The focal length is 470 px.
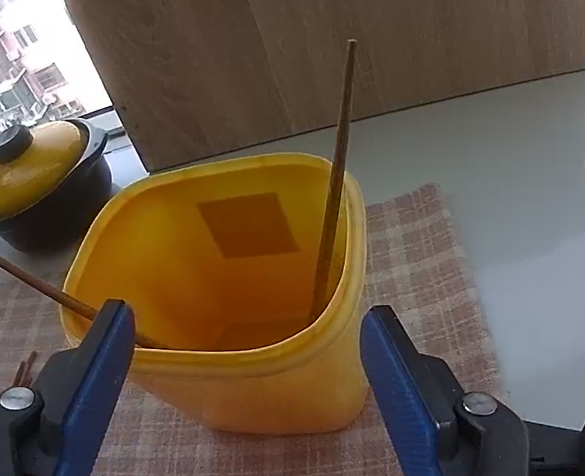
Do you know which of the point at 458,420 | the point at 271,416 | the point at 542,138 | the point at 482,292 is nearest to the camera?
the point at 458,420

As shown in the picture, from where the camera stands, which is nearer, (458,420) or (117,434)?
(458,420)

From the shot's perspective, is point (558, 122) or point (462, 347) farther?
point (558, 122)

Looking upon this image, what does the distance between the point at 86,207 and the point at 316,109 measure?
0.258 m

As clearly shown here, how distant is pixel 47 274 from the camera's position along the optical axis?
0.440m

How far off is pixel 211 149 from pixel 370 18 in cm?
21.6

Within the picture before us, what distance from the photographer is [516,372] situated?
26.5cm

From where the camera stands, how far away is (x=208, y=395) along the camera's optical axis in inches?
8.24

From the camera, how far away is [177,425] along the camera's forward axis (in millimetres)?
302

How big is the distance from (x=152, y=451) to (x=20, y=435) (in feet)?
0.847

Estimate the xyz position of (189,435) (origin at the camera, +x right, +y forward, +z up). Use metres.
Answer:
(-0.067, 0.296, -0.137)

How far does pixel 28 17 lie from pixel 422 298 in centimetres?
56.4

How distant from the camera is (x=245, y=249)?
0.289 m

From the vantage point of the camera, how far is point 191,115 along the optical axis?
462mm

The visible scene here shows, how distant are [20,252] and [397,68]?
1.519 ft

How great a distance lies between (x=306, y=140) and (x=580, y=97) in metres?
0.300

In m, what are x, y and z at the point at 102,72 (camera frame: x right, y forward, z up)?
(-0.192, 0.425, 0.167)

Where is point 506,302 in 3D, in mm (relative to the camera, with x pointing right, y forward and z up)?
(149, 299, -47)

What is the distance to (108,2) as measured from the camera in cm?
37.5

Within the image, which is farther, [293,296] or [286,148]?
[286,148]

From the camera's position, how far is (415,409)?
8.3 centimetres

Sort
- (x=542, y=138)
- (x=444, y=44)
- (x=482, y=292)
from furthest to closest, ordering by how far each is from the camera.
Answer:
1. (x=444, y=44)
2. (x=542, y=138)
3. (x=482, y=292)

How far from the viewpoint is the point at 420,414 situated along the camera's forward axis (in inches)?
3.18
